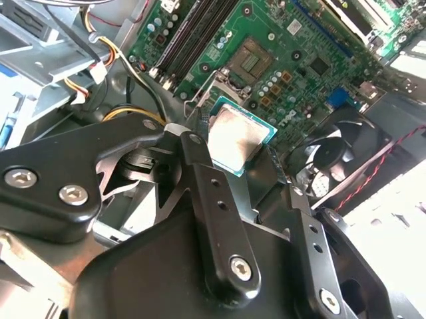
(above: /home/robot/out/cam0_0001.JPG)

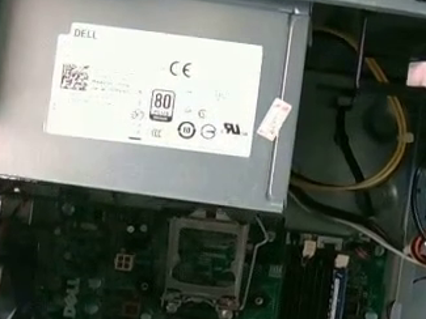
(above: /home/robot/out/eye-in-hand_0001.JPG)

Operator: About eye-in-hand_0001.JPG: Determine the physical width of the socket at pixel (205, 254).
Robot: 50 mm
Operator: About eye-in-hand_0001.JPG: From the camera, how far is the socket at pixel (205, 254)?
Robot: 340 mm
